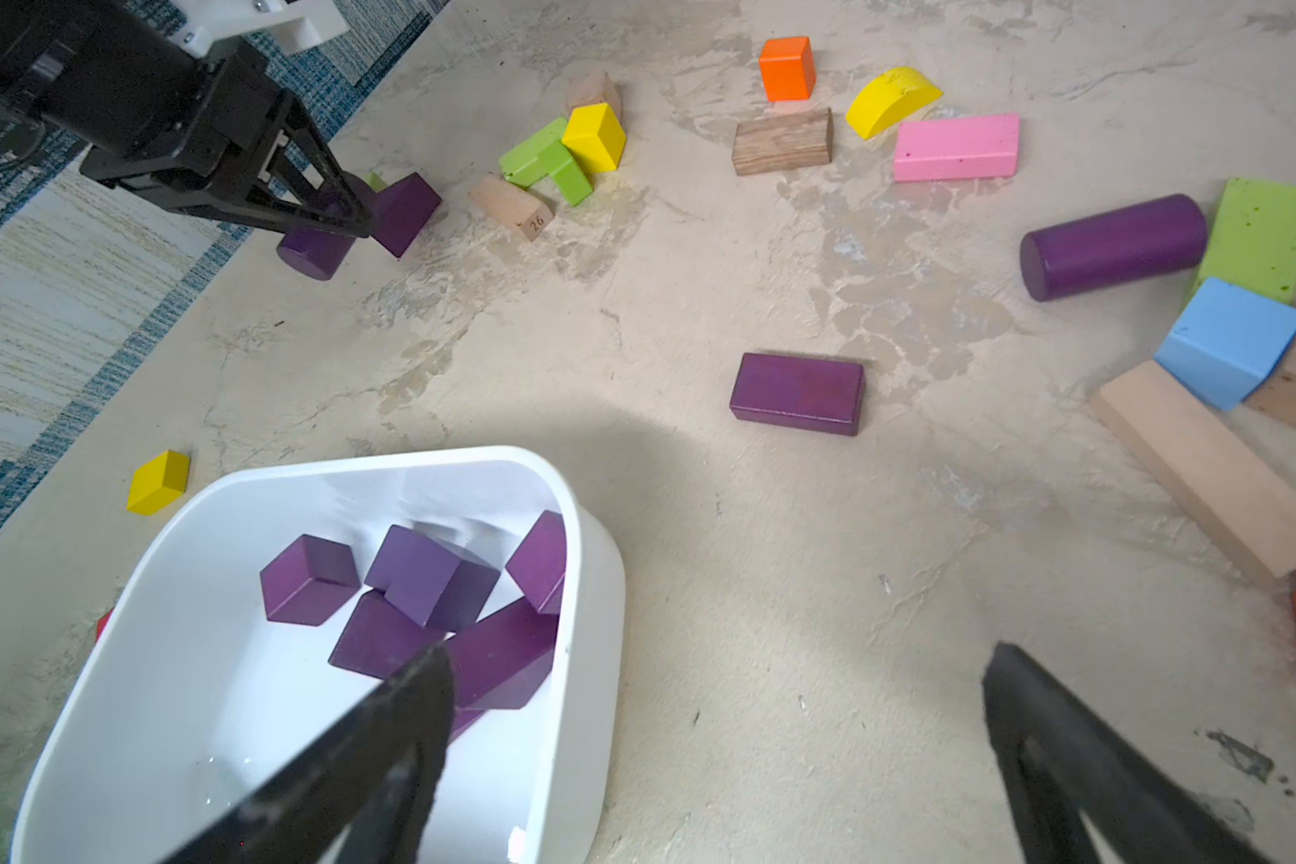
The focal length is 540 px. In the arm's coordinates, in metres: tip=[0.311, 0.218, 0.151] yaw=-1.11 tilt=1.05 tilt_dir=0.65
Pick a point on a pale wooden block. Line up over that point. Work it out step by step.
Pale wooden block: pixel (1258, 519)
Going straight down, the gripper lands at: (833, 719)
Offset right in the picture ~ 0.148 m
Offset up in the picture ~ 0.053 m
Picture right, in the arm's axes = (cos(yaw), sin(yaw)) = (cos(-1.11), sin(-1.11)) = (0.445, -0.896)
Picture up, in the arm's axes = (-sin(yaw), cos(yaw)) = (0.896, 0.445)
Move = offset right * picture right + offset up * picture up = 0.148 * (0.445, -0.896) + 0.053 * (0.896, 0.445) = (0.113, -0.109) m
New position = tip + move = (0.311, 0.218) + (0.113, -0.109) = (0.424, 0.109) m
Distance to move = sqrt(0.113**2 + (-0.109)**2) = 0.157 m
Lined up to begin with (within 0.02 m)? 0.157 >= 0.02, so no
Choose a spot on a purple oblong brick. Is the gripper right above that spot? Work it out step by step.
Purple oblong brick: pixel (313, 573)
Going straight down, the gripper lands at: (833, 719)
Offset right in the picture ~ -0.248 m
Offset up in the picture ~ 0.057 m
Picture right, in the arm's axes = (cos(yaw), sin(yaw)) = (cos(-1.11), sin(-1.11)) = (0.445, -0.896)
Picture up, in the arm's axes = (-sin(yaw), cos(yaw)) = (0.896, 0.445)
Move = offset right * picture right + offset up * picture up = -0.248 * (0.445, -0.896) + 0.057 * (0.896, 0.445) = (-0.059, 0.248) m
New position = tip + move = (0.311, 0.218) + (-0.059, 0.248) = (0.252, 0.466) m
Distance to move = sqrt((-0.059)**2 + 0.248**2) = 0.255 m
Lined up (within 0.02 m)? 0.255 >= 0.02, so no
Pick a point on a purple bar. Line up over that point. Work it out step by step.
Purple bar: pixel (1145, 241)
Going straight down, the gripper lands at: (833, 719)
Offset right in the picture ~ 0.148 m
Offset up in the picture ~ 0.156 m
Picture right, in the arm's axes = (cos(yaw), sin(yaw)) = (cos(-1.11), sin(-1.11)) = (0.445, -0.896)
Picture up, in the arm's axes = (-sin(yaw), cos(yaw)) = (0.896, 0.445)
Move = offset right * picture right + offset up * picture up = 0.148 * (0.445, -0.896) + 0.156 * (0.896, 0.445) = (0.206, -0.063) m
New position = tip + move = (0.311, 0.218) + (0.206, -0.063) = (0.517, 0.155) m
Distance to move = sqrt(0.206**2 + (-0.063)**2) = 0.215 m
Lined up to begin with (within 0.02 m)? 0.215 >= 0.02, so no
